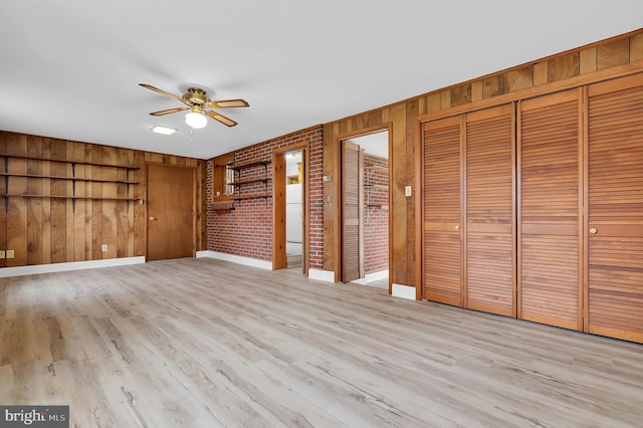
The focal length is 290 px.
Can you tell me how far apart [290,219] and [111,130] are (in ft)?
15.1

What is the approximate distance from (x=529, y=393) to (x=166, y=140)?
603 cm

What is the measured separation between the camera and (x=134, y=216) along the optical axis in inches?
244

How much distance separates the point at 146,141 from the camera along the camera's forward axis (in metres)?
5.50

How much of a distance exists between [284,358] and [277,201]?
3622 mm

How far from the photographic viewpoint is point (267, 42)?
2396 millimetres

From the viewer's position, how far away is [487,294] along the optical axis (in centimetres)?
295

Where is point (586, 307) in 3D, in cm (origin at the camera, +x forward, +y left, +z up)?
(242, -217, -77)

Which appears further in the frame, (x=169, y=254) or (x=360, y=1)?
(x=169, y=254)

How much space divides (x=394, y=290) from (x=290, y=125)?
2871mm

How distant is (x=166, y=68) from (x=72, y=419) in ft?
8.92

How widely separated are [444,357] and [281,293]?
2170 mm

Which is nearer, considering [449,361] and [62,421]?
[62,421]

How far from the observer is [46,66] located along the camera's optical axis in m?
2.71

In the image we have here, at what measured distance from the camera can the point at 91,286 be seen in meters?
4.11

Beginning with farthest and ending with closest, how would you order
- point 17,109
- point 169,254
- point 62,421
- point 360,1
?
point 169,254, point 17,109, point 360,1, point 62,421

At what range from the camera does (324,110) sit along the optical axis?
12.9 ft

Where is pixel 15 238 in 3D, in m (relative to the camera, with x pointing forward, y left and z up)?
(4.88, 5.07, -0.41)

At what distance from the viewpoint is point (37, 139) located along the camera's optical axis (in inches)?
201

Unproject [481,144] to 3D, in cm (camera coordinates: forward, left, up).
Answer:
(301, -164, 71)

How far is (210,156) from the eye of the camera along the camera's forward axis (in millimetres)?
6914

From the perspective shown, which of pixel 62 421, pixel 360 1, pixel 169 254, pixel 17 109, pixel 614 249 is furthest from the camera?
pixel 169 254

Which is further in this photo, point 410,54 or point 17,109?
point 17,109
